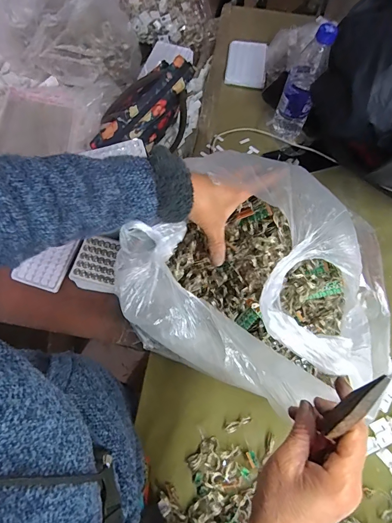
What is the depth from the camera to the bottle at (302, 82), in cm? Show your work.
Edge pixels: (325, 22), (281, 138)
Actual size across the view ≈ 23.4 cm
Size in the image = √((325 − 281)² + (138 − 22)²) = 124 px
Focal length ≈ 330 px
Distance = focal length × actual size ÷ size in the image = 330 × 23.4 ÷ 124 = 62.3 cm
